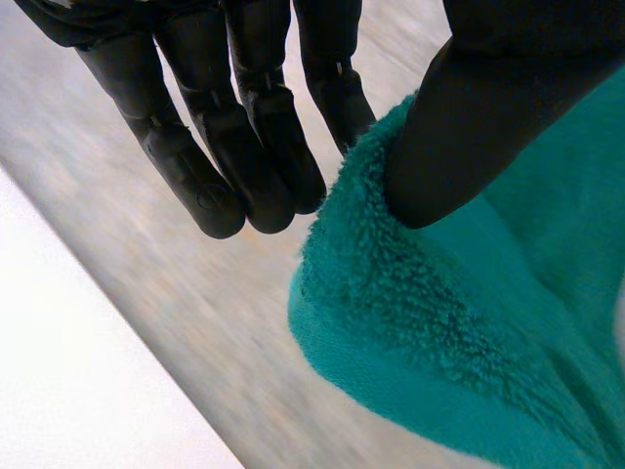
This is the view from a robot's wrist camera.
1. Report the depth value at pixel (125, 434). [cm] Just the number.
47.4
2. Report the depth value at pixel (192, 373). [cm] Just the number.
54.3
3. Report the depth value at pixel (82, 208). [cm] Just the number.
61.7
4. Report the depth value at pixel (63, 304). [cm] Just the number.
54.7
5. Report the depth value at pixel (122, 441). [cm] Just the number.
46.8
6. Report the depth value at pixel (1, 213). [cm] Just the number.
58.8
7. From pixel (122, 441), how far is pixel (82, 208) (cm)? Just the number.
36.1
